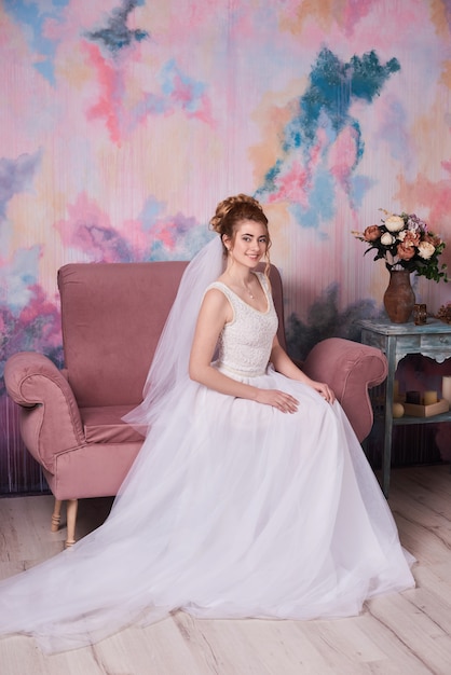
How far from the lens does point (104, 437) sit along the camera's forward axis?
3344mm

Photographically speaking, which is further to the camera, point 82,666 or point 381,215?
point 381,215

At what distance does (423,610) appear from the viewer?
2877mm

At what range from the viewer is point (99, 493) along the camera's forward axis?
3377mm

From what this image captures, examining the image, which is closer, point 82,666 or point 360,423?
point 82,666

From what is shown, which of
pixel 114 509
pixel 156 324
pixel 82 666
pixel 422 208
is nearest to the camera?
pixel 82 666

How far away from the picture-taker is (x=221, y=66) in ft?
13.8

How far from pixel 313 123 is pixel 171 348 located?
159cm

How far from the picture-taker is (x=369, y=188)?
14.8ft

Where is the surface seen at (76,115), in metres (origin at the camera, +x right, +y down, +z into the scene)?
(-0.71, -1.05, 4.03)

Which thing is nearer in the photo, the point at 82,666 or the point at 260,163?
the point at 82,666

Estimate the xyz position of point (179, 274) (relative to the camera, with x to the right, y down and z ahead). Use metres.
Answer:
(-0.21, -0.29, 3.97)

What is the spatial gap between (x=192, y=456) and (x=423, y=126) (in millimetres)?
2422

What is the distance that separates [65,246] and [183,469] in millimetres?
1487

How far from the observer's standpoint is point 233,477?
3080mm

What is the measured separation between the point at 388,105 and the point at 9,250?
6.87 ft

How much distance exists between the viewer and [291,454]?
312 cm

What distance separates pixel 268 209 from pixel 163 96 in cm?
77

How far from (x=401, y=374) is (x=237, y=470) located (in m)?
1.90

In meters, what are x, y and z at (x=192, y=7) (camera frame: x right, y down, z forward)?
(-0.16, -1.59, 4.11)

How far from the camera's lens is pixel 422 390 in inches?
183

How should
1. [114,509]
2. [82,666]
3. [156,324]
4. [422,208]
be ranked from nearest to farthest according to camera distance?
[82,666] < [114,509] < [156,324] < [422,208]

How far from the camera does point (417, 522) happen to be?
148 inches
